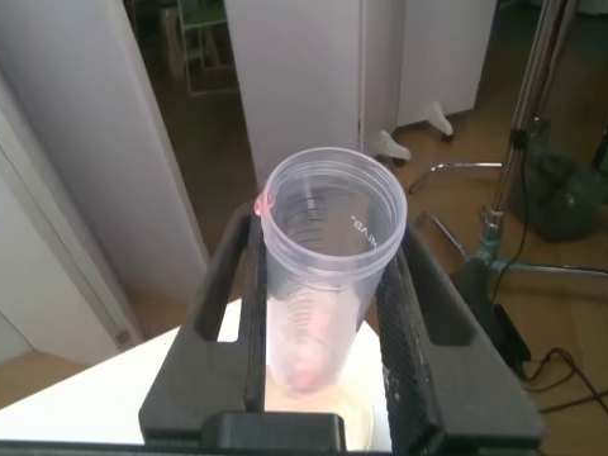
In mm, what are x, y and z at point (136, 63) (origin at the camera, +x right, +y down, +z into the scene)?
(-334, -326, 803)

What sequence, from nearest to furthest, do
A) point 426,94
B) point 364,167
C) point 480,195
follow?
point 364,167
point 480,195
point 426,94

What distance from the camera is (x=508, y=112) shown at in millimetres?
1932

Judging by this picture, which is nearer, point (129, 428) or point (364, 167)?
point (364, 167)

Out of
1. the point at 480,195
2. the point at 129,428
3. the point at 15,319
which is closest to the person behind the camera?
the point at 129,428

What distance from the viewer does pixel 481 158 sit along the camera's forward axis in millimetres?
1693

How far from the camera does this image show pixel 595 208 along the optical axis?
1.225m

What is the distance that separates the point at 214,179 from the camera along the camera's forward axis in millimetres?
1736

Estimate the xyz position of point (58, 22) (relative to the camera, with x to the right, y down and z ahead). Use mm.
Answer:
(-446, -375, 725)

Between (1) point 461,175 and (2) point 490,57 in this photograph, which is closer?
(1) point 461,175

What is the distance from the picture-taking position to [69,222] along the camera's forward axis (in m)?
0.803

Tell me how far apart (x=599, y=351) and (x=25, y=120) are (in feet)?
4.630

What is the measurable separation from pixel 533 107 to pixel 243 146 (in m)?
1.315

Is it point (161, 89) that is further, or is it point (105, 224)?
point (161, 89)

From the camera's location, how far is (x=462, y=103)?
1.916m

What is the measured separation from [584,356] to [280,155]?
1.068 meters

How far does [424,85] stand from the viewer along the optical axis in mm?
1795

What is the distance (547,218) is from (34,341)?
1.585 meters

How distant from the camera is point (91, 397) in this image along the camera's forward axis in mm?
320

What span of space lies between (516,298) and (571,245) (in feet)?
0.975

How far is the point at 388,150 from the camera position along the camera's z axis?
1677mm

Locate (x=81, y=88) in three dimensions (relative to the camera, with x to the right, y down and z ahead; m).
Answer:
(-0.450, -0.283, 0.810)

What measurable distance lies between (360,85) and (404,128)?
63.0cm
